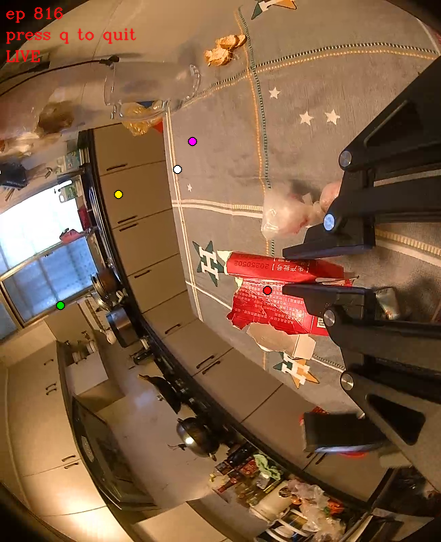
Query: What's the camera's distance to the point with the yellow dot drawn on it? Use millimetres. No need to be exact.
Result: 1120
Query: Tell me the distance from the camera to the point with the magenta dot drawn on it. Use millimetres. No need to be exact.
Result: 313
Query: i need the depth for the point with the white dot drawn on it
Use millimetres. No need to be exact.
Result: 384
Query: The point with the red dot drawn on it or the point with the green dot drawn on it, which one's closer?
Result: point with the red dot drawn on it
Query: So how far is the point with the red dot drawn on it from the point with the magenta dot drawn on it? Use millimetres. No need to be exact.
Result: 318
